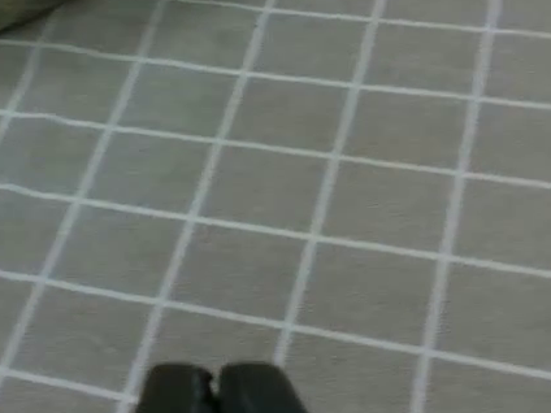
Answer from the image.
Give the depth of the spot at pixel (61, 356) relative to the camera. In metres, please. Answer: 0.416 metres.
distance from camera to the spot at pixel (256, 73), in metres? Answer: 0.494 metres.
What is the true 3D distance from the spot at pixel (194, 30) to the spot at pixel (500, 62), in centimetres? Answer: 13.1 centimetres.
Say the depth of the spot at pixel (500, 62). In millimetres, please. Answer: 482 millimetres.
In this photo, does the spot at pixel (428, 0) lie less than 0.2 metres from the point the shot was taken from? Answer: No.
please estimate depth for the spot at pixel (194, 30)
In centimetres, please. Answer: 51.4 centimetres.
